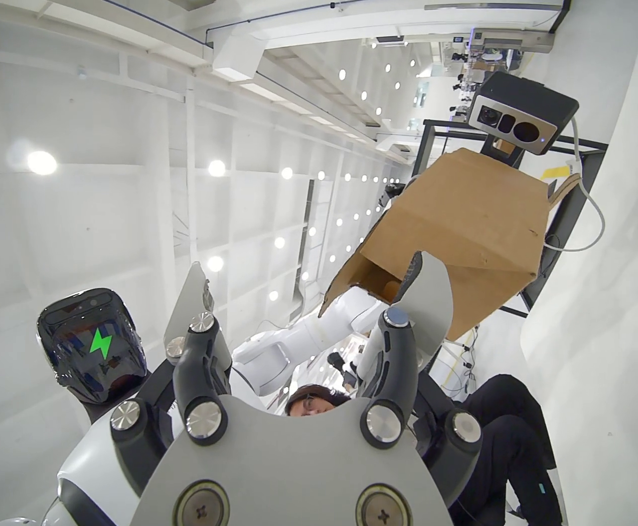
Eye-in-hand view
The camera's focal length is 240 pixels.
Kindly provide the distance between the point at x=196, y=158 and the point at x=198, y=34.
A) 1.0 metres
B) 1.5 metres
B
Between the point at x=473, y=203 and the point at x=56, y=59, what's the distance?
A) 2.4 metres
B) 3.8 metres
B
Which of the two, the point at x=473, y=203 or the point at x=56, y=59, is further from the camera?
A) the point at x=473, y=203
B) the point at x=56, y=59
B
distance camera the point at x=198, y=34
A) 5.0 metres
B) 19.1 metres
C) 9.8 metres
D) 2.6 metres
D
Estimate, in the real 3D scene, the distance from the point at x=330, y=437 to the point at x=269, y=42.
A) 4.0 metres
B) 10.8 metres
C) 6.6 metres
A
